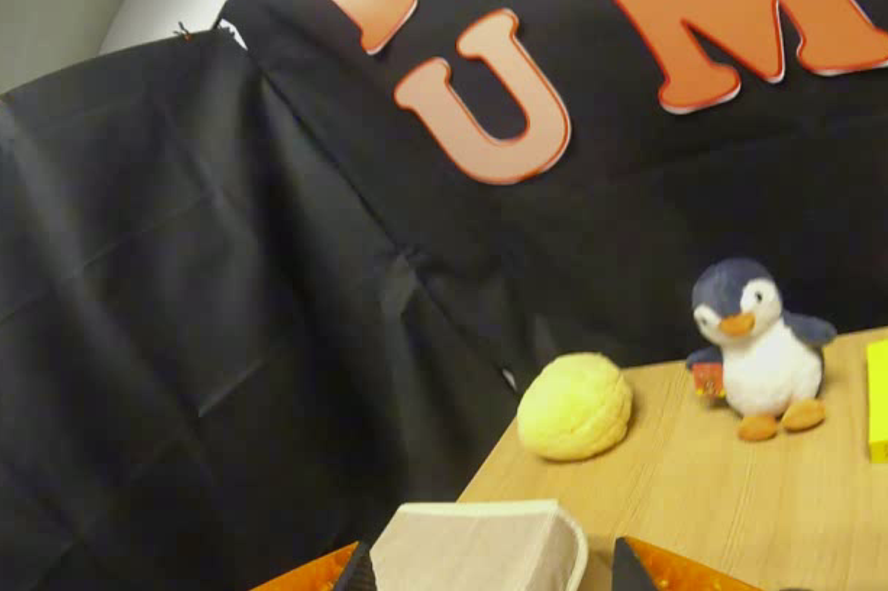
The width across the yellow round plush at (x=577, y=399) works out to 15 cm.
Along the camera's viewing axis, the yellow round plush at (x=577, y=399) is 61 cm out.
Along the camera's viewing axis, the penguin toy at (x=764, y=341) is 44 cm out.
